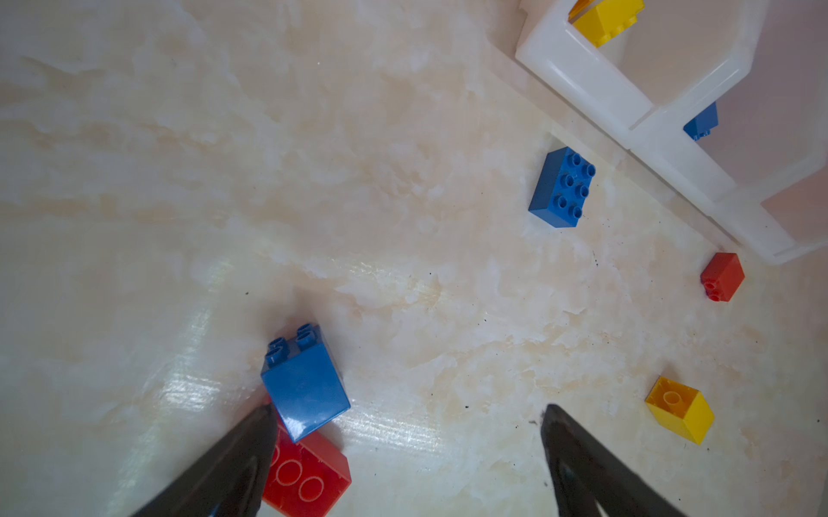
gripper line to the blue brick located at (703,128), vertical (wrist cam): up by 0.066 m
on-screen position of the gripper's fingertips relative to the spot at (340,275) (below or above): below
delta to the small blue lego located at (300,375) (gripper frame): left by 0.053 m, down by 0.029 m, forward by 0.043 m
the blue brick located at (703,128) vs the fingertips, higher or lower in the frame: higher
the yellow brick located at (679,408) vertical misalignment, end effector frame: down by 0.151 m
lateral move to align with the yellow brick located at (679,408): right by 0.252 m
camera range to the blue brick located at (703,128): 0.243 m
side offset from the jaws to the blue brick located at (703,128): right by 0.251 m
